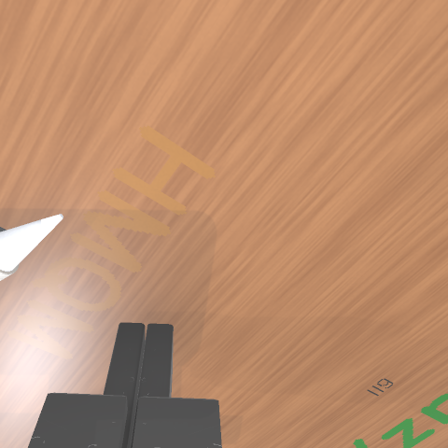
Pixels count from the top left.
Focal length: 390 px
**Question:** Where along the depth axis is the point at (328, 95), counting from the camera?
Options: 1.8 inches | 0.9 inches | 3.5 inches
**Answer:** 3.5 inches

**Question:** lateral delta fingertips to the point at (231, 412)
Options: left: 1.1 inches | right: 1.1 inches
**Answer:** right: 1.1 inches

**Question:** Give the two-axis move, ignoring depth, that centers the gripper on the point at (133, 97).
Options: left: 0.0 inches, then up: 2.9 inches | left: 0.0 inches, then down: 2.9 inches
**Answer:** left: 0.0 inches, then up: 2.9 inches

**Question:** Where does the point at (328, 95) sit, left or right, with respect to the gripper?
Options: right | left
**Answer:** right

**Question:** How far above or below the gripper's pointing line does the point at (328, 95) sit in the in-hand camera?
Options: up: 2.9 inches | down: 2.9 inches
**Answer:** up: 2.9 inches

